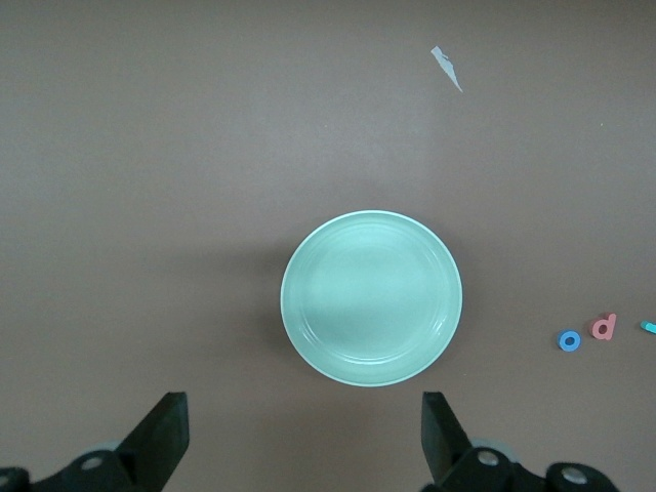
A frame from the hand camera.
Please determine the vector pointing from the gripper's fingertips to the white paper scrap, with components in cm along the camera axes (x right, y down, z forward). (12.9, -27.0, 26.0)
